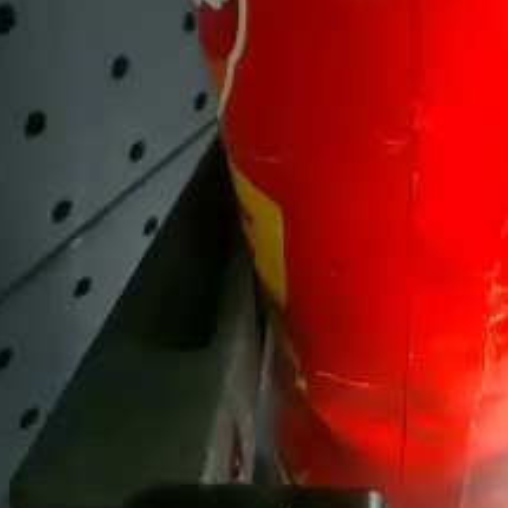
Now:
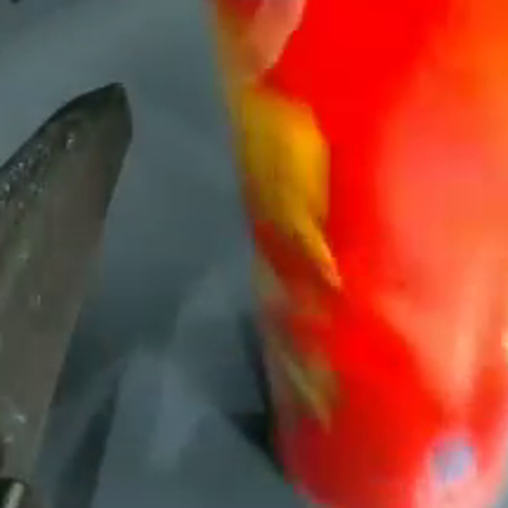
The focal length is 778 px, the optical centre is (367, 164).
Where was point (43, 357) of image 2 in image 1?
on the gripper
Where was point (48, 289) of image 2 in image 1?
on the gripper
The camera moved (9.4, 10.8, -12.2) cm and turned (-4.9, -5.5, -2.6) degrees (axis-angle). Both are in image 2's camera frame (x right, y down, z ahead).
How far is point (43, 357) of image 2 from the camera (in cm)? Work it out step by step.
Same point in image 1: it moves with the camera, so can't triangulate
Depth by eye ≈ 9.3 cm
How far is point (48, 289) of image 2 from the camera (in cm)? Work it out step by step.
Same point in image 1: it moves with the camera, so can't triangulate
Depth by eye ≈ 9.4 cm
